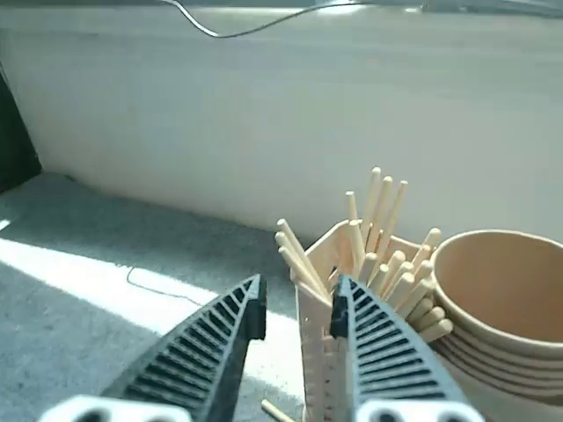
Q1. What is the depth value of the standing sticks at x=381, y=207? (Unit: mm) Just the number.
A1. 246

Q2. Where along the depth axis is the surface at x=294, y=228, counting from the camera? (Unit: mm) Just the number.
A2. 513

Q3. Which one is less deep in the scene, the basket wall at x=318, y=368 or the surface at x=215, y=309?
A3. surface at x=215, y=309

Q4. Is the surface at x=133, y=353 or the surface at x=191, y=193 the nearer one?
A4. surface at x=133, y=353

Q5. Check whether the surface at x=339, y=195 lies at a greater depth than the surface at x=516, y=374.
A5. Yep

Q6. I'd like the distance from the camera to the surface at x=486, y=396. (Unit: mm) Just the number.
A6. 169

